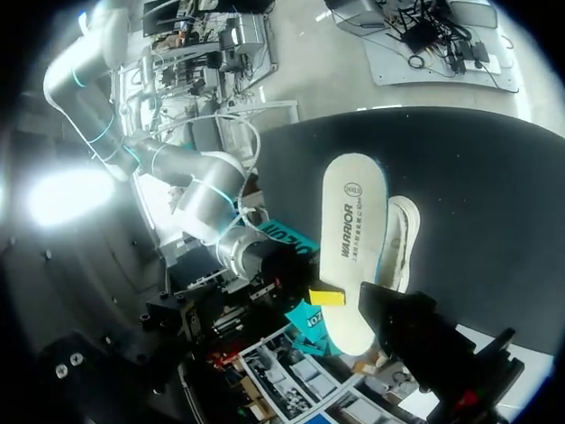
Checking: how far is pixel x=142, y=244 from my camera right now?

about 4.20 meters

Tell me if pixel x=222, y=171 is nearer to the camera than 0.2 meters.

nope

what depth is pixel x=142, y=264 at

about 3.95 meters

